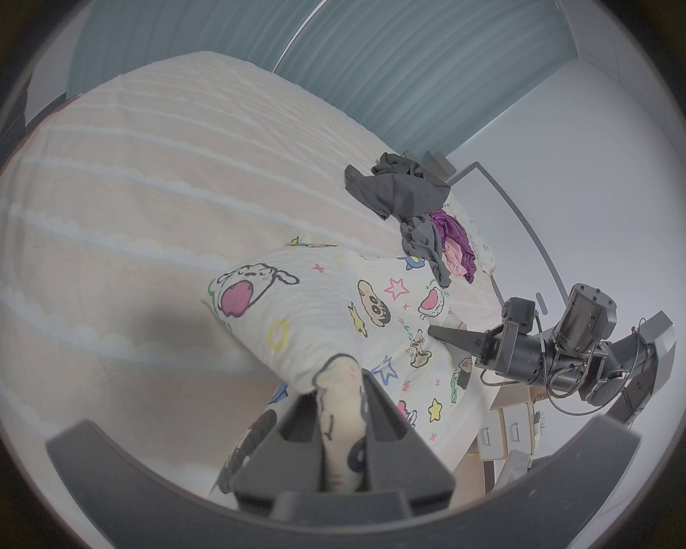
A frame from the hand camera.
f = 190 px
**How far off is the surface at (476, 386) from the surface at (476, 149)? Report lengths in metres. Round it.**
The real-world distance between the surface at (476, 149) and the surface at (476, 386) is approximately 1.95 m.

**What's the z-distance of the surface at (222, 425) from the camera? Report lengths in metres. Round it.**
The camera depth at the surface at (222, 425) is 0.08 m.

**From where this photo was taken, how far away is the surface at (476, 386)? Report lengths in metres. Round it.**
From where the picture was taken, the surface at (476, 386) is about 0.31 m away.

